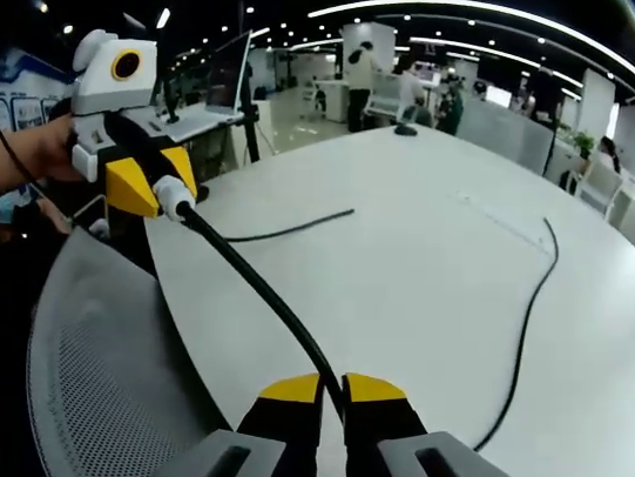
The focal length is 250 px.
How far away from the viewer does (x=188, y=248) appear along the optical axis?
15.51 inches

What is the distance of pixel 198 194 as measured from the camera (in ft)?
1.702

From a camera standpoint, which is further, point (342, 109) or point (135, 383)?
point (342, 109)

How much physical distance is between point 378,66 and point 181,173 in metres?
3.481

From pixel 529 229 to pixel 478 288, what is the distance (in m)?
0.287

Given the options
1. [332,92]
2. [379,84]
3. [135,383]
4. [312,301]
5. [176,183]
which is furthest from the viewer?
[332,92]

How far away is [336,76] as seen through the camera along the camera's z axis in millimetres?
4655

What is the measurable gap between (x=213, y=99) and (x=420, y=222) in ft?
2.417

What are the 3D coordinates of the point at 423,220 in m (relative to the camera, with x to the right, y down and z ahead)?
(0.197, -0.036, 0.434)

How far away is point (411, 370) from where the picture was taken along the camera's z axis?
22.2cm

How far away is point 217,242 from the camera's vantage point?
10.8cm

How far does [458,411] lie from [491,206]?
1.574 ft

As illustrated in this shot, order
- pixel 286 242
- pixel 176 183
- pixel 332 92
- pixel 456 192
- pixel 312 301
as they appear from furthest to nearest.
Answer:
pixel 332 92 > pixel 456 192 > pixel 286 242 > pixel 312 301 > pixel 176 183

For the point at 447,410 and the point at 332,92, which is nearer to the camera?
the point at 447,410

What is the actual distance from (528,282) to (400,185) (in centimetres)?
35.1

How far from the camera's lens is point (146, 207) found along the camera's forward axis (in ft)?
0.373

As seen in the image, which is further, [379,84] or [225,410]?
[379,84]

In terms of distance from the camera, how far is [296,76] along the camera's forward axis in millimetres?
4702

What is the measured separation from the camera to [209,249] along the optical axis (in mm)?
388

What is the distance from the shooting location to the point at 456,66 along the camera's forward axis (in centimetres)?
313.6

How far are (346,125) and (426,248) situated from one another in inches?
156.21

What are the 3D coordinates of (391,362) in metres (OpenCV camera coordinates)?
(0.079, 0.131, 0.233)

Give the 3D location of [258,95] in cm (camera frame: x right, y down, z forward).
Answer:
(-127.3, -310.2, 464.0)
